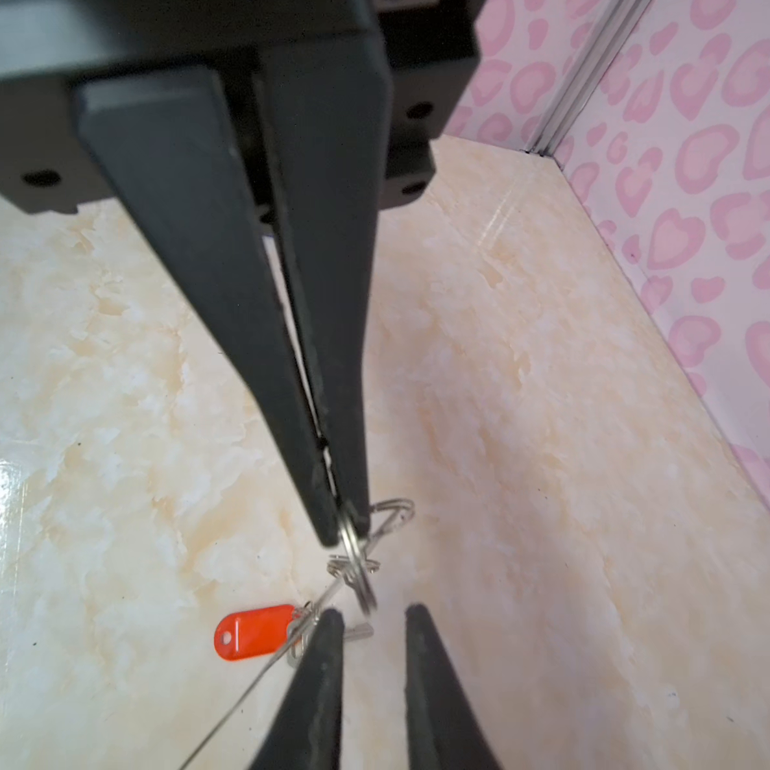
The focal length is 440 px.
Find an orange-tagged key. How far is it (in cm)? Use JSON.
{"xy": [250, 633], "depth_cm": 24.6}
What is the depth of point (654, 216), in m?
0.58
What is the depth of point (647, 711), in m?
0.29
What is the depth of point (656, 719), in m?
0.29
